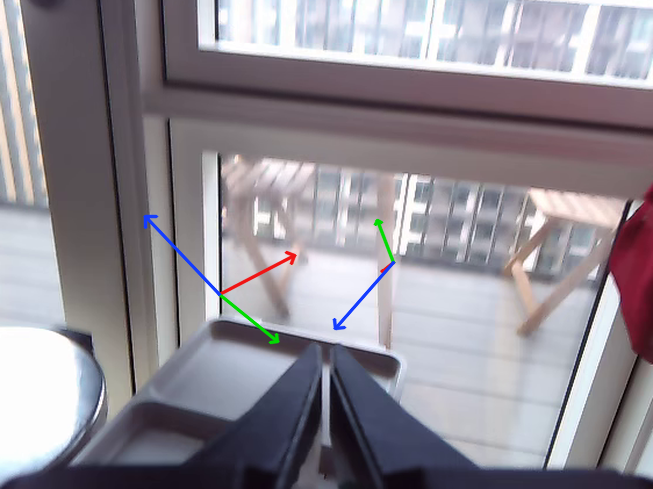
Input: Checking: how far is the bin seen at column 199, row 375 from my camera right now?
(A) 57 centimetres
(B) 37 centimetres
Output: (A) 57 centimetres
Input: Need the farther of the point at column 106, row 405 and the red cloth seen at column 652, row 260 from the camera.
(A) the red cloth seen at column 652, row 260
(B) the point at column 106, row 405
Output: (B) the point at column 106, row 405
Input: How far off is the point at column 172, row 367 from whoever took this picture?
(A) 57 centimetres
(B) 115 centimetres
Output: (A) 57 centimetres
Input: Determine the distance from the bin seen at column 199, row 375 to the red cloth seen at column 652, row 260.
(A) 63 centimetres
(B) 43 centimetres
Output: (B) 43 centimetres
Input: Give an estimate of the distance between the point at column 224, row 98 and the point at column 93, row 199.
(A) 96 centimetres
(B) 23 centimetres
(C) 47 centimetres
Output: (B) 23 centimetres
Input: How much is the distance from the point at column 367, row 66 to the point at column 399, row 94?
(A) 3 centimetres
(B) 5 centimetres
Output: (B) 5 centimetres
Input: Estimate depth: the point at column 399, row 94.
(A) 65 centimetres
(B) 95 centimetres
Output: (A) 65 centimetres
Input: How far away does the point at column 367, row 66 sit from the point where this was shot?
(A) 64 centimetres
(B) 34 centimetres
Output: (A) 64 centimetres
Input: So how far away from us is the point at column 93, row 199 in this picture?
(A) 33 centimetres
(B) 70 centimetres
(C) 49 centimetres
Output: (B) 70 centimetres
